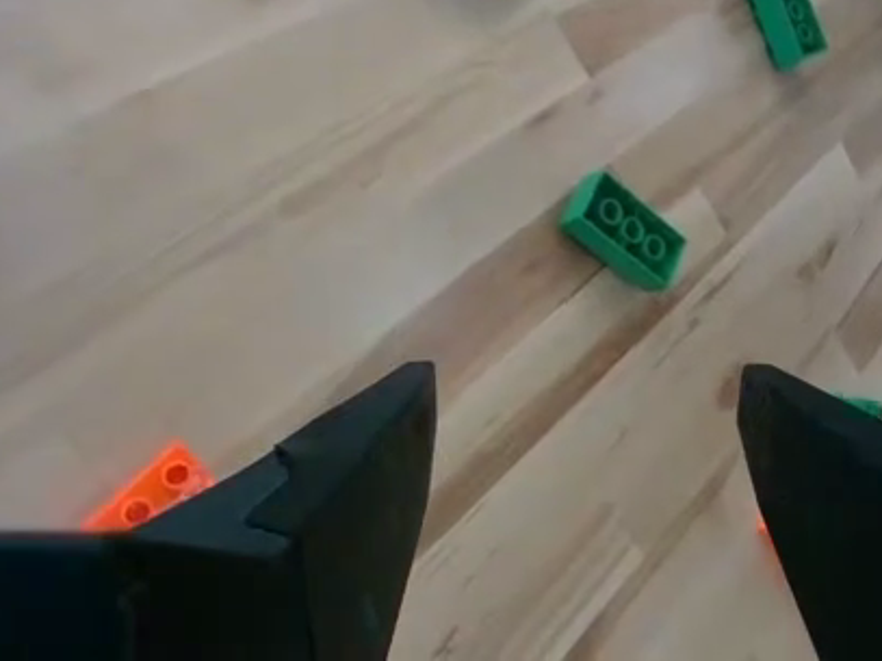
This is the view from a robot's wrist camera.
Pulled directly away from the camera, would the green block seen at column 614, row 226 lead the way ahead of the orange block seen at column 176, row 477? yes
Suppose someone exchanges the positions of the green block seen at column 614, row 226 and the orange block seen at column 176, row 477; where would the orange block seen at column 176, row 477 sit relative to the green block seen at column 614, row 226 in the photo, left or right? right
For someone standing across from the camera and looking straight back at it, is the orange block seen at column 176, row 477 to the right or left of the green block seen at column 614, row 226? right
